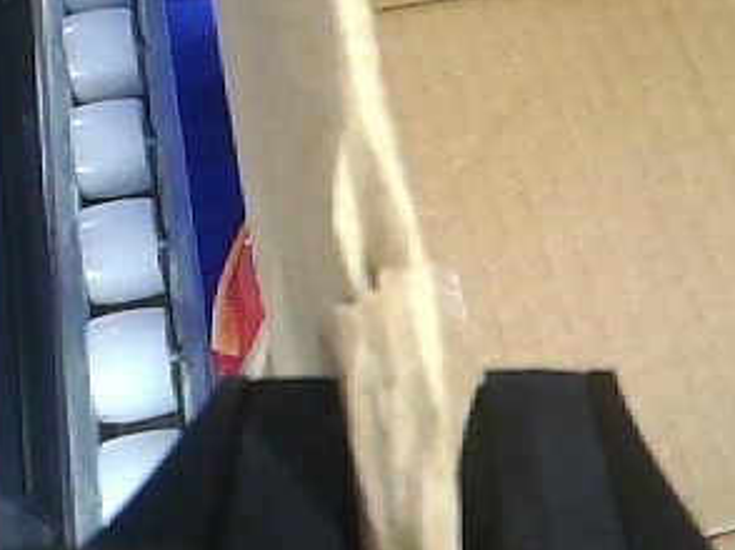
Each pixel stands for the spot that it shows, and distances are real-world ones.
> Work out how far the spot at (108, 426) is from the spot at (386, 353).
They're about 11 in apart.
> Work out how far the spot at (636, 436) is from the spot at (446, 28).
They're about 10 in apart.
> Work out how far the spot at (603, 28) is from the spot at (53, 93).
They're about 7 in apart.
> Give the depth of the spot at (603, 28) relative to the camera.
Roughly 13 in from the viewpoint.
